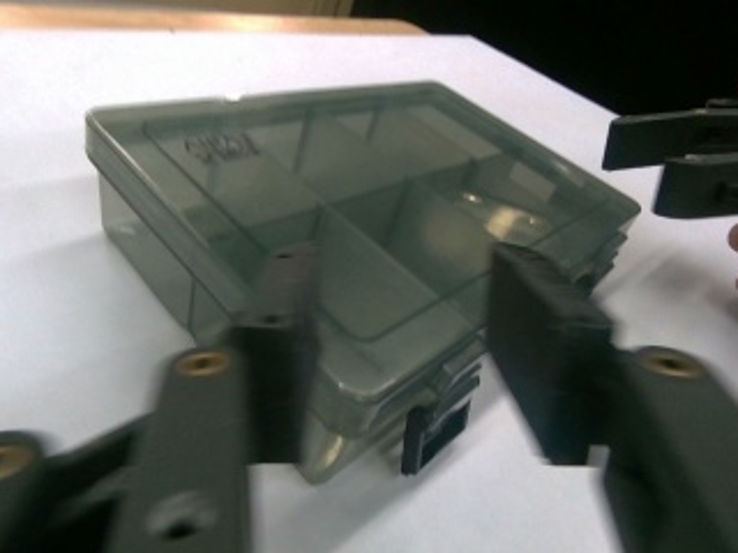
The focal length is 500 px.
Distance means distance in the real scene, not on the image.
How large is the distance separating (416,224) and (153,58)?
22.4cm

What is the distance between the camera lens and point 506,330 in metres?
0.096

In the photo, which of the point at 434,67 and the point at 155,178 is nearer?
the point at 155,178

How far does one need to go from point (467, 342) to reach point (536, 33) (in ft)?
3.865

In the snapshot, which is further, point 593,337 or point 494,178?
point 494,178

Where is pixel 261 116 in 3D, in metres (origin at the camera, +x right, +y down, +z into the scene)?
(-0.044, -0.066, 0.206)

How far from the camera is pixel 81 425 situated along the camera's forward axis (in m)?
0.130

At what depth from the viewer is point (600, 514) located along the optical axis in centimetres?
15.9

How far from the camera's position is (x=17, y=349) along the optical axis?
0.140 m

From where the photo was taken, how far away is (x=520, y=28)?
45.07 inches

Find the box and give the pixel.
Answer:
[360, 217]

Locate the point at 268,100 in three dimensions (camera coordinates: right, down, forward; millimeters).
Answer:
(-42, -74, 208)

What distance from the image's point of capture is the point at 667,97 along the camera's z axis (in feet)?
3.161

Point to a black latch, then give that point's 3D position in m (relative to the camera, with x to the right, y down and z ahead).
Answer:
(430, 436), at (0.018, 0.046, 0.145)

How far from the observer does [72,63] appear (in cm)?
27.6

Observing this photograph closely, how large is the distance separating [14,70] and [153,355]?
0.670 ft

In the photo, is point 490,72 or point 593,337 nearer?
point 593,337

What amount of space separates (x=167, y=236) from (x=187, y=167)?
0.029 meters

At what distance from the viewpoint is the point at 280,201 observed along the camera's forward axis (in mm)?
160
